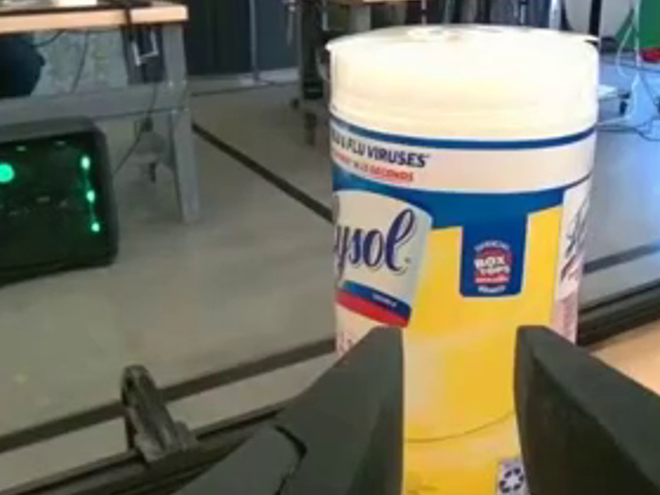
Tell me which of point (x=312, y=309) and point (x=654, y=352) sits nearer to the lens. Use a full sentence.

Of point (x=312, y=309) and point (x=654, y=352), nearest the camera position is point (x=654, y=352).

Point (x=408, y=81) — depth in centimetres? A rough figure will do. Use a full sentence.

The camera sees point (x=408, y=81) at a depth of 26cm.

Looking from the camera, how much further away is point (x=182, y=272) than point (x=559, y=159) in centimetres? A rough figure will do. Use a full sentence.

Along the viewing axis, point (x=182, y=272) lies beyond point (x=559, y=159) by 245cm.

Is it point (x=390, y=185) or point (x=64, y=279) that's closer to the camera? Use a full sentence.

When point (x=390, y=185) and point (x=64, y=279) are compared by distance to the camera, the closer is point (x=390, y=185).

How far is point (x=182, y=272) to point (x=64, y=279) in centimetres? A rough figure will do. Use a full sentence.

The distance of point (x=182, y=272) from point (x=64, y=279) is about 39cm.

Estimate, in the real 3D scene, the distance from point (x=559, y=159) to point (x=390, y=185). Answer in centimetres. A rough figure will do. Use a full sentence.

The distance separating point (x=559, y=159) and point (x=390, y=185) is roughly 6cm.

